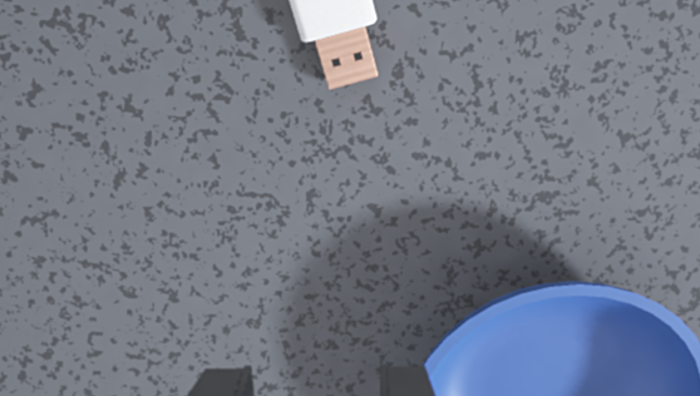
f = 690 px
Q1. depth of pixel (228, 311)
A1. 19.2 centimetres.

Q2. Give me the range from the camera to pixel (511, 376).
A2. 19.5 centimetres.

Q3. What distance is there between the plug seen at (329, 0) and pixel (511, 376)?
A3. 11.6 centimetres.

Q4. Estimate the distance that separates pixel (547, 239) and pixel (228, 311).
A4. 9.0 centimetres.

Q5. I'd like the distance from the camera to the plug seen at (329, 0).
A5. 15.6 centimetres.

